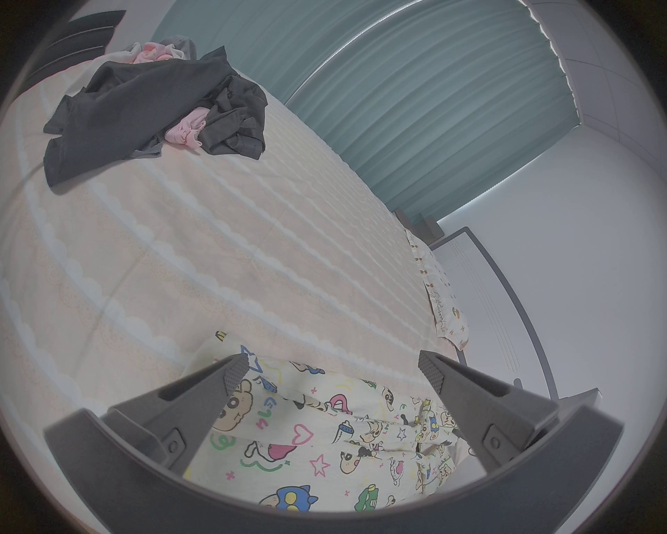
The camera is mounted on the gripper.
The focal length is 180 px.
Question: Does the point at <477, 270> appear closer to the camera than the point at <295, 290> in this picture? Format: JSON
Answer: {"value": false}

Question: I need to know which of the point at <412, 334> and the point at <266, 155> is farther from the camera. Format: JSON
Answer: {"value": "point at <412, 334>"}

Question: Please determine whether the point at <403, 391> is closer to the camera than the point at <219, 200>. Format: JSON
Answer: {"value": false}

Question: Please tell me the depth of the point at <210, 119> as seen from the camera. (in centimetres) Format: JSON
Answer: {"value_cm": 22.4}

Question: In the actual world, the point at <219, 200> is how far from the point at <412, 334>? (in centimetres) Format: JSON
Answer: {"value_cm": 55.3}

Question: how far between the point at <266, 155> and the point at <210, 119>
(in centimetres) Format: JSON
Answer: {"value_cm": 16.7}

